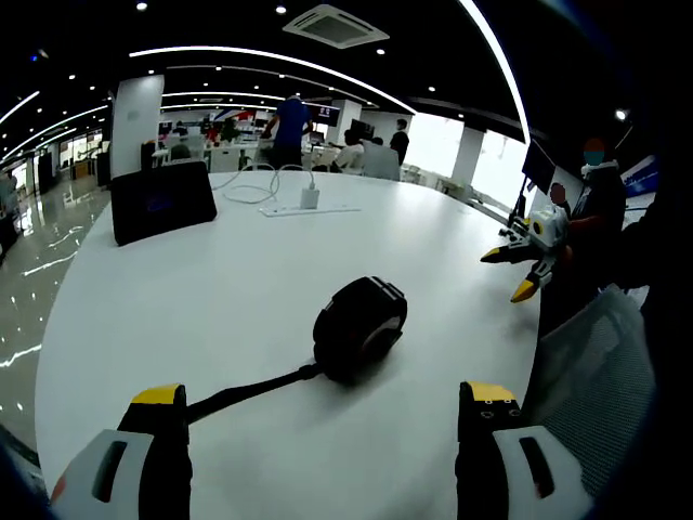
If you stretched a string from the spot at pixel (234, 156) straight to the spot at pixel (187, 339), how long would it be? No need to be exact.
roughly 3354 mm
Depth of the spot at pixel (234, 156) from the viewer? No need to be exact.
roughly 2764 mm
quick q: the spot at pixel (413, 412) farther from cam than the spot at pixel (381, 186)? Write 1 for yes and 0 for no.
0
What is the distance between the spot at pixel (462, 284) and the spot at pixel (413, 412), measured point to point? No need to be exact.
roughly 311 mm
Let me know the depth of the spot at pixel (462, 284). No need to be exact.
roughly 406 mm
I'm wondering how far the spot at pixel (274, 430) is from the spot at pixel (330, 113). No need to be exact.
roughly 4554 mm
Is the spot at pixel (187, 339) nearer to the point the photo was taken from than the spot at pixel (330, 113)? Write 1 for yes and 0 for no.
1
